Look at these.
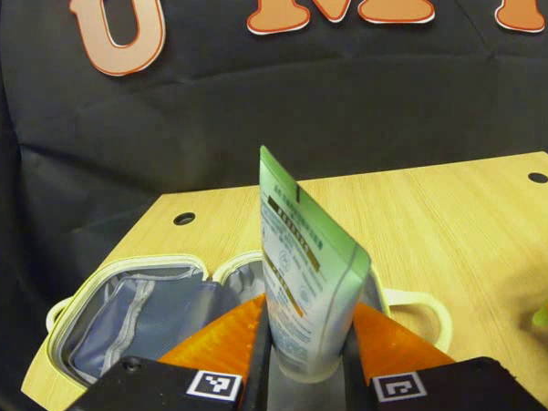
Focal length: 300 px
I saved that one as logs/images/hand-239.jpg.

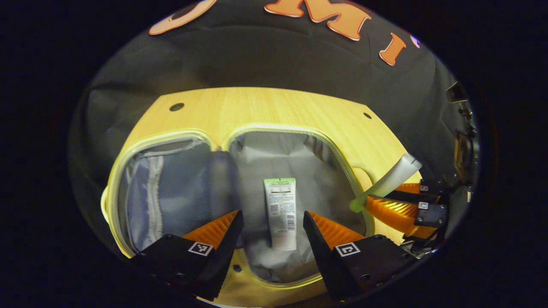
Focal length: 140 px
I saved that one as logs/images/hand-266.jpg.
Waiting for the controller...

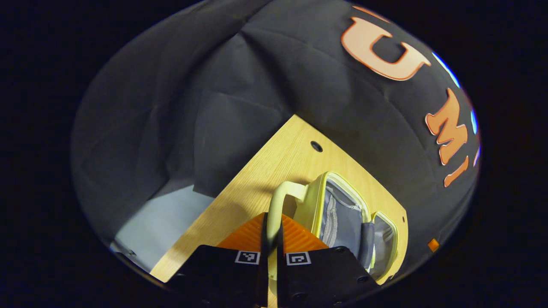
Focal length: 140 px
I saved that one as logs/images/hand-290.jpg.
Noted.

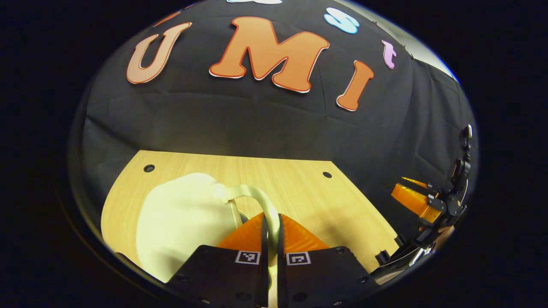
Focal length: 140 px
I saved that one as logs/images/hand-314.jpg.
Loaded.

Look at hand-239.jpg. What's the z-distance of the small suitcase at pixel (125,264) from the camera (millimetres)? 441 millimetres
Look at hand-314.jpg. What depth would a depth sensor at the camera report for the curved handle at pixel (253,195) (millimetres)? 148 millimetres
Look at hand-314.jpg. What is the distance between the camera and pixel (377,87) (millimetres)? 469 millimetres
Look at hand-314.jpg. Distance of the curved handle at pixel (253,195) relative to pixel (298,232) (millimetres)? 71 millimetres
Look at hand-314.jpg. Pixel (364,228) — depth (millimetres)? 423 millimetres
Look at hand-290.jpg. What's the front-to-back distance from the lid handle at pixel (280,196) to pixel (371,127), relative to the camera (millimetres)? 312 millimetres
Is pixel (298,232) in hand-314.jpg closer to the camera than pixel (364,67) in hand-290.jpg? yes
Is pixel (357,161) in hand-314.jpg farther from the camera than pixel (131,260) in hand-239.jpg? yes
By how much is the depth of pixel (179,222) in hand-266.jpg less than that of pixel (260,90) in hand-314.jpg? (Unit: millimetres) 295 millimetres
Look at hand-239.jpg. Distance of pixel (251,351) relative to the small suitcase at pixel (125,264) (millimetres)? 422 millimetres
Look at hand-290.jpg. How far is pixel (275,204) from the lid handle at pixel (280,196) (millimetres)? 15 millimetres
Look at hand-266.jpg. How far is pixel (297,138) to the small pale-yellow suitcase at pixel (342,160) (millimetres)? 104 millimetres
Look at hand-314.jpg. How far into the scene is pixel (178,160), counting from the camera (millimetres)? 539 millimetres
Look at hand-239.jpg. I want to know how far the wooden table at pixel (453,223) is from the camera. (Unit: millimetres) 479 millimetres
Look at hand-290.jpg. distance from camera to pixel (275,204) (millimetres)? 139 millimetres
